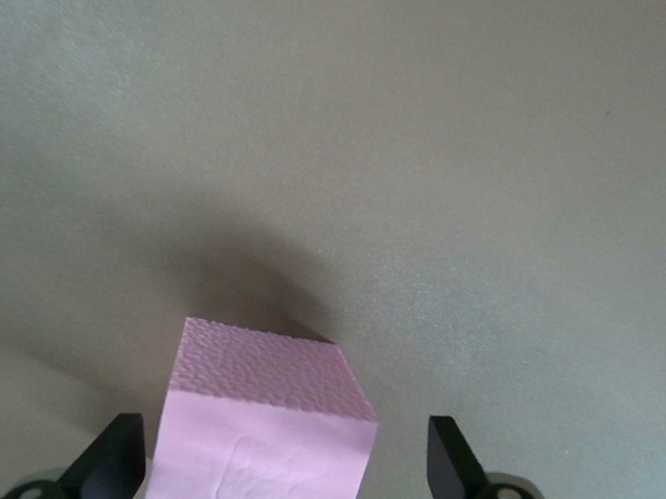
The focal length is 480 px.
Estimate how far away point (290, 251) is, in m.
0.185
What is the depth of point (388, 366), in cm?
20.1
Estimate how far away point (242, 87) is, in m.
0.170
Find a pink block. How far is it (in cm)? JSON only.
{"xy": [269, 423], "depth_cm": 13.2}
